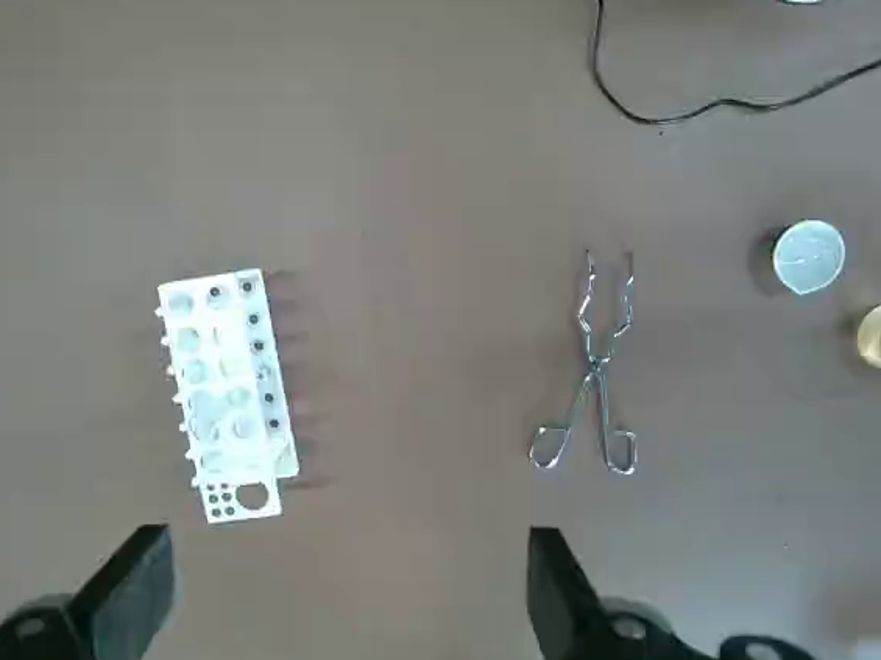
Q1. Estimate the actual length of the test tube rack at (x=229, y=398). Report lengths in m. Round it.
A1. About 0.22 m

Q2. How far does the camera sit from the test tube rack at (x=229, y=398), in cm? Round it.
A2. About 54 cm

